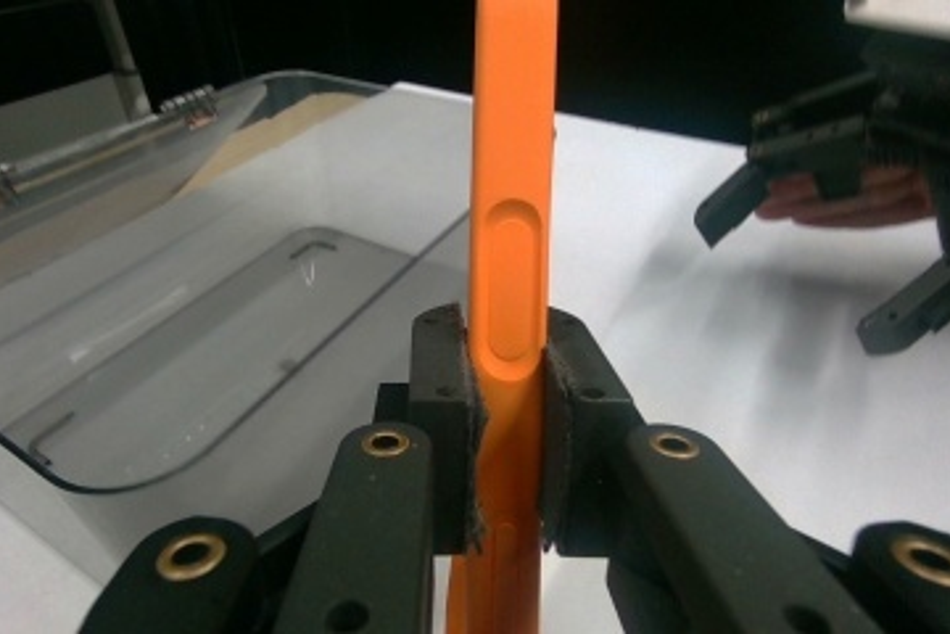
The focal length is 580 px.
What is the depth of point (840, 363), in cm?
28.4
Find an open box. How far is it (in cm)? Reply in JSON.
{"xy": [149, 305], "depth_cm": 31.5}
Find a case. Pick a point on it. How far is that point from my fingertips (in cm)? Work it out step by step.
Where the fingertips would meet: pixel (492, 355), depth ≈ 11.4 cm
Case: pixel (507, 199), depth ≈ 8.9 cm
Forward = object depth − fingertip depth = 8.9 − 11.4 = -2.5 cm
Right of the fingertips ≈ 0.0 cm
Down from the fingertips ≈ -2.6 cm
Total distance = √(forward² + right² + down²) = √((-2.5)² + 0.0² + (-2.6)²) = 3.6 cm
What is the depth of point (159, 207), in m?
0.29
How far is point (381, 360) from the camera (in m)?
0.17
